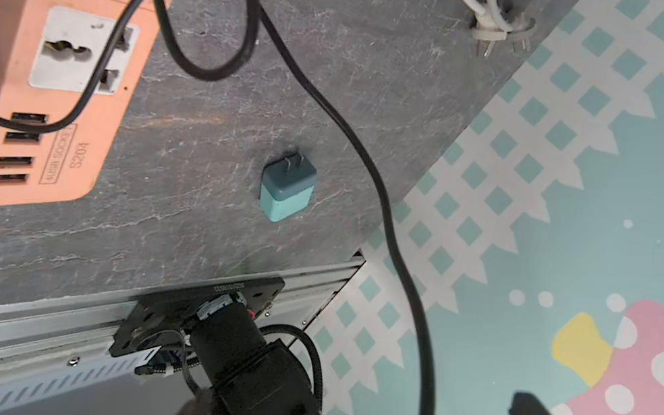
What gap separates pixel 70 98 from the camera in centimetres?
19.0

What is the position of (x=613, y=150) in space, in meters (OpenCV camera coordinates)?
(0.376, -0.072, 0.580)

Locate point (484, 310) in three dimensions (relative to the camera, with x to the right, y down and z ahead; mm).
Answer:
(221, 136, 653)

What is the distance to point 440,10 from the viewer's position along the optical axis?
1.213 ft

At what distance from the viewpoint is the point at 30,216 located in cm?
26.1

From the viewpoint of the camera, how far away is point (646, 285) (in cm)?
55.4

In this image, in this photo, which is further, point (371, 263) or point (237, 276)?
point (371, 263)

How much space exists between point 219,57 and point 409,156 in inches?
13.36

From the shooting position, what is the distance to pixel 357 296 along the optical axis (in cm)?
75.5

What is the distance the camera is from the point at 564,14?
0.556 m

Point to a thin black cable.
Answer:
[426, 351]

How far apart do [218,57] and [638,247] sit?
56.2cm

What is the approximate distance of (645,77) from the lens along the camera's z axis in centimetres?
56.6

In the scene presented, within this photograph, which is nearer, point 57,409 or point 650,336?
point 57,409

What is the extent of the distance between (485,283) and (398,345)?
6.48 inches

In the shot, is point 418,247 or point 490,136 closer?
point 490,136

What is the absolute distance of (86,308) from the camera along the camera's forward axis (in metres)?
0.358

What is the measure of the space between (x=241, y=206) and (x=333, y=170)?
0.106 m
